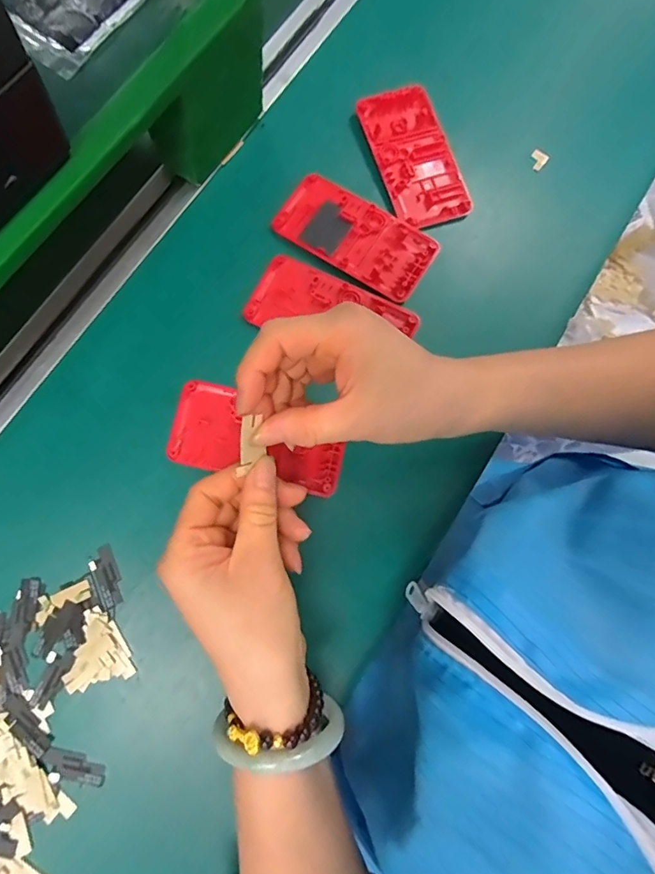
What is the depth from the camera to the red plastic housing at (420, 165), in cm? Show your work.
Opposite edges: (388, 91), (439, 225)
Physical size parallel to the image plane ≈ 11.9 cm
Size in the image = √((439 - 388)² + (225 - 91)²) = 143 px
Focal length ≈ 480 px
Distance from the camera = focal length × physical size / size in the image = 480 × 11.9 / 143 = 39.9 cm
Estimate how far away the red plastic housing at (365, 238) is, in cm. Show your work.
Opposite edges: (289, 197), (424, 275)
Physical size parallel to the image plane ≈ 12.4 cm
Size in the image = √((424 - 289)² + (275 - 197)²) = 156 px
Distance from the camera = focal length × physical size / size in the image = 480 × 12.4 / 156 = 38.2 cm
